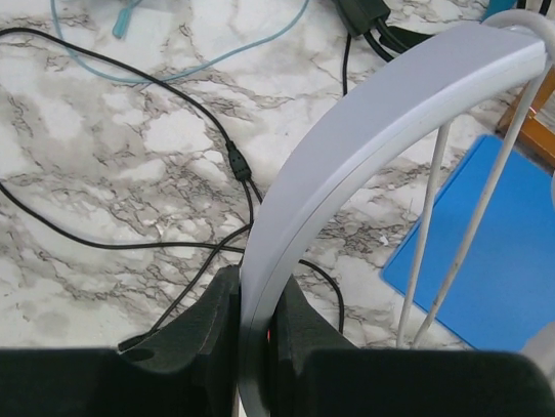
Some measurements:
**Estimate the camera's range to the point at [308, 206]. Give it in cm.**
8.4 cm

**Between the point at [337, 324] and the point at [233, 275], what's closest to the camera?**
The point at [233, 275]

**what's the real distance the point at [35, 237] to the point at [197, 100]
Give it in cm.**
18.2 cm

